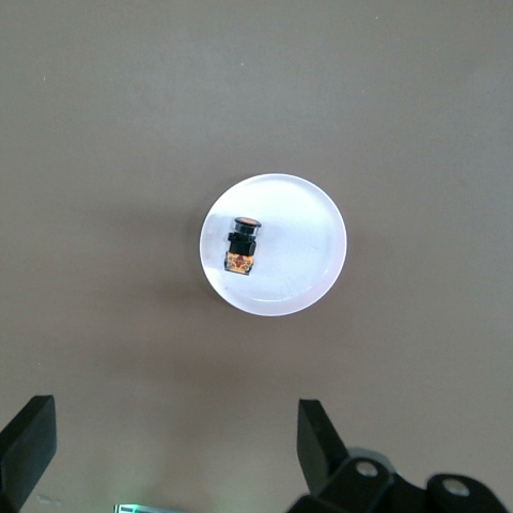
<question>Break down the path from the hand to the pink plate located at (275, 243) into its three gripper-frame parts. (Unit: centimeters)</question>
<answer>right: 10.2, then up: 3.6, then forward: 38.0</answer>
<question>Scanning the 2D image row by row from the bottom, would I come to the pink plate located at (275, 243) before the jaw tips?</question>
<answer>no</answer>
